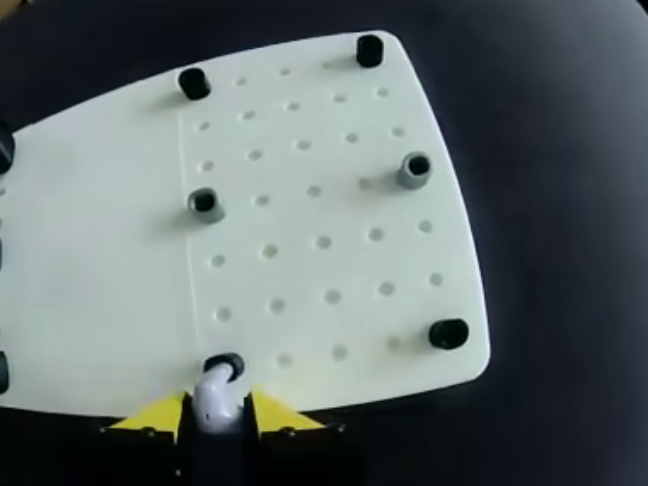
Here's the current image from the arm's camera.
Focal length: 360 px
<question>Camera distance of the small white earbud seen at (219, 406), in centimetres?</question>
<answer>8.9 centimetres.</answer>
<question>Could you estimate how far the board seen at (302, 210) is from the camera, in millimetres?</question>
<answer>139 millimetres.</answer>
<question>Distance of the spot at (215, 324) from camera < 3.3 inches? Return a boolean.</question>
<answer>False</answer>
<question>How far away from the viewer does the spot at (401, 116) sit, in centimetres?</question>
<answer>15.0 centimetres.</answer>
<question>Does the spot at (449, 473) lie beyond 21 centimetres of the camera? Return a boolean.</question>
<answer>False</answer>
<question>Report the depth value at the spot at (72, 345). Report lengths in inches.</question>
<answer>4.8 inches.</answer>
